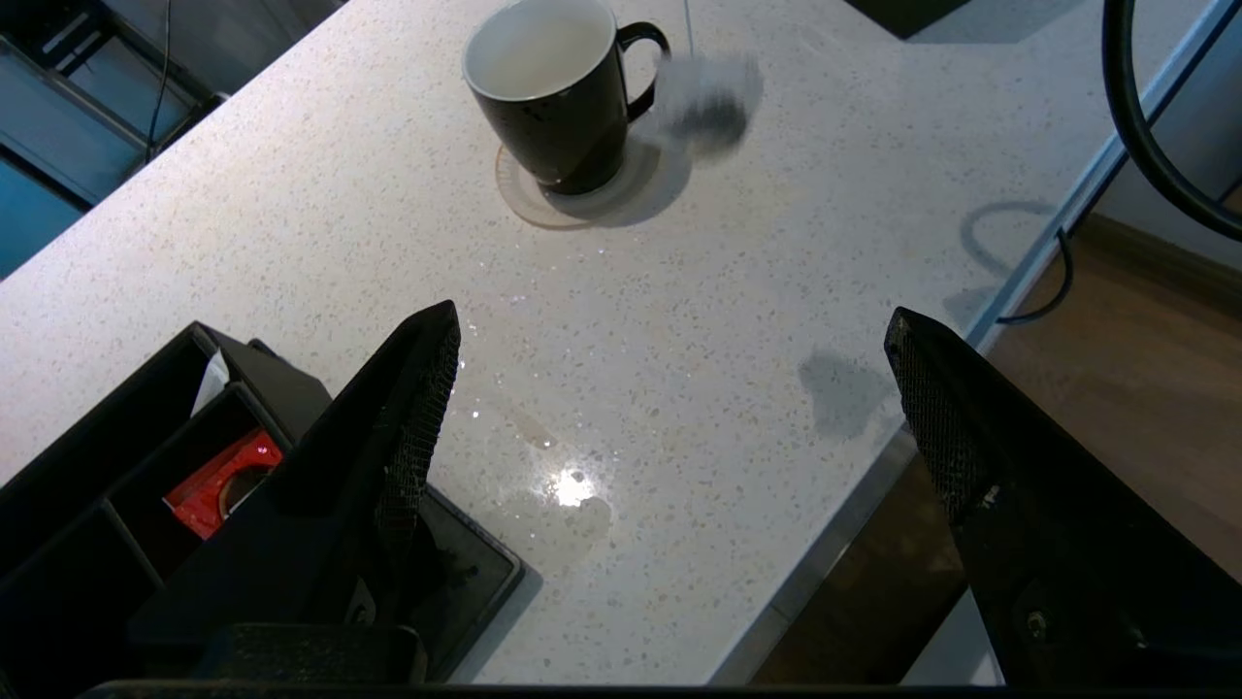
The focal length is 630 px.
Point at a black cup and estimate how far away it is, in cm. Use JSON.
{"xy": [548, 87], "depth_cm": 35.6}
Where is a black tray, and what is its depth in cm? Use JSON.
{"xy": [467, 572], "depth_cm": 32.7}
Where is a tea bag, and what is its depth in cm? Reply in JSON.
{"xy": [702, 92], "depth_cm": 44.7}
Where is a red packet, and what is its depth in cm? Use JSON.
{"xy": [218, 476], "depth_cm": 30.7}
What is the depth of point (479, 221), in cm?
43.5
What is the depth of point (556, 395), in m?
0.367
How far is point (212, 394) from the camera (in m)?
0.300
